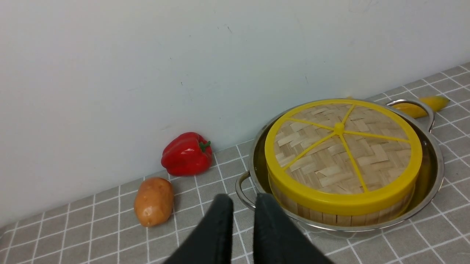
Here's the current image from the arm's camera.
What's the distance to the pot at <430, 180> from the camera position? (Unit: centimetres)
47.3
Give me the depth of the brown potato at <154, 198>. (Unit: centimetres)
52.2
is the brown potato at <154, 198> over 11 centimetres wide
no
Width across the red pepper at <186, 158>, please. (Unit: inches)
3.4
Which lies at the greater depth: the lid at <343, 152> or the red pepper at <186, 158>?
red pepper
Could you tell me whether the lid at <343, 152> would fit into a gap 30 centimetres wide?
yes
